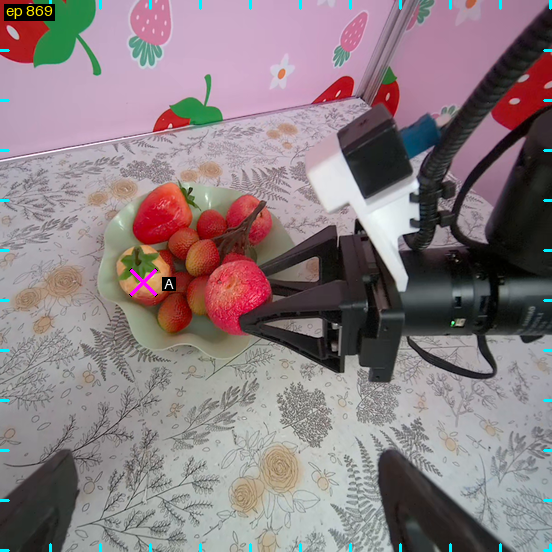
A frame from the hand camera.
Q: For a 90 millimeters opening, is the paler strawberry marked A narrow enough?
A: Yes
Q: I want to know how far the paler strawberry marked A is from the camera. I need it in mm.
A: 304 millimeters
